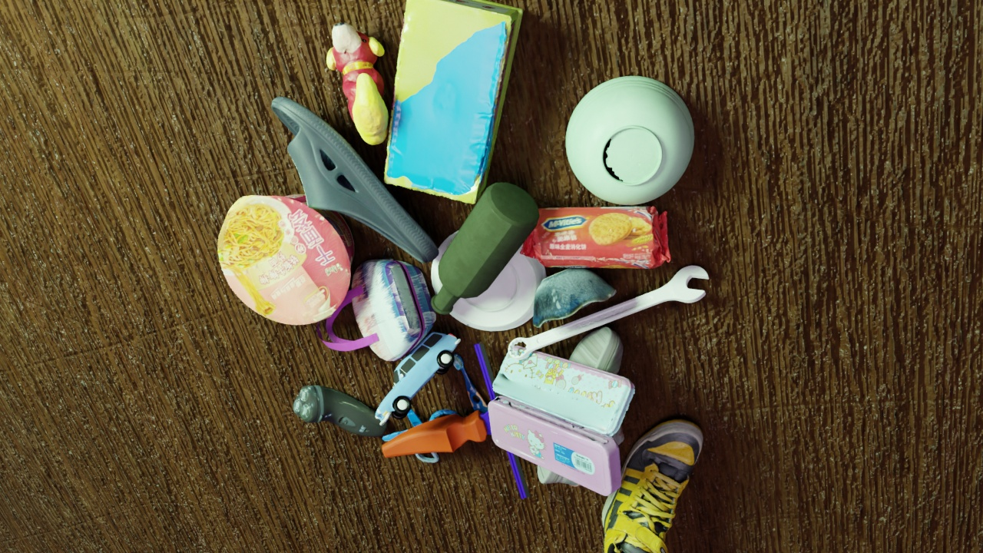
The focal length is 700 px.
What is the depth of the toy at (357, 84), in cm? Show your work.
Edges: (354, 27), (360, 137)
Physical size ≈ 12.8 cm
Size in the image = sqrt((360 - 354)^2 + (137 - 27)^2) = 110 px
Distance from the camera = focal length * physical size / size in the image = 700 * 12.8 / 110 = 81.5 cm
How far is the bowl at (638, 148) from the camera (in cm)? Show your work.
Edges: (565, 139), (694, 139)
Physical size ≈ 14.8 cm
Size in the image = 694 - 565 = 129 px
Distance from the camera = focal length * physical size / size in the image = 700 * 14.8 / 129 = 80.3 cm
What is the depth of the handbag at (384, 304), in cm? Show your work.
Edges: (326, 319), (436, 318)
Physical size ≈ 14.9 cm
Size in the image = sqrt((436 - 326)^2 + (319 - 318)^2) = 110 px
Distance from the camera = focal length * physical size / size in the image = 700 * 14.9 / 110 = 94.8 cm
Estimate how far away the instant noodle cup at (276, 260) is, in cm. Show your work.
Edges: (217, 252), (353, 252)
Physical size ≈ 17.9 cm
Size in the image = 353 - 217 = 136 px
Distance from the camera = focal length * physical size / size in the image = 700 * 17.9 / 136 = 92.1 cm
